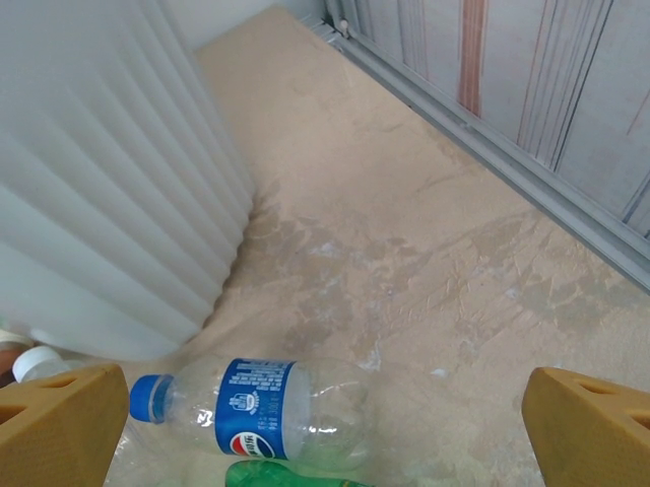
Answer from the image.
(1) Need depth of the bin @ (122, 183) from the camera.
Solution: 0.207 metres
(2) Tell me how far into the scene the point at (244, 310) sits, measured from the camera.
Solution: 0.327 metres
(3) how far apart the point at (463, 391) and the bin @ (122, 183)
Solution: 0.237 metres
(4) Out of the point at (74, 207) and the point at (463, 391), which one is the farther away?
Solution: The point at (463, 391)
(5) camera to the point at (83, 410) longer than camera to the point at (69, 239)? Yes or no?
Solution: No
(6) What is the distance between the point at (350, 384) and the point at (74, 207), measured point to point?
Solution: 0.174 metres
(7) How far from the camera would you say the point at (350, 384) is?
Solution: 0.238 metres
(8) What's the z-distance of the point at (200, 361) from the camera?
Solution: 0.264 metres
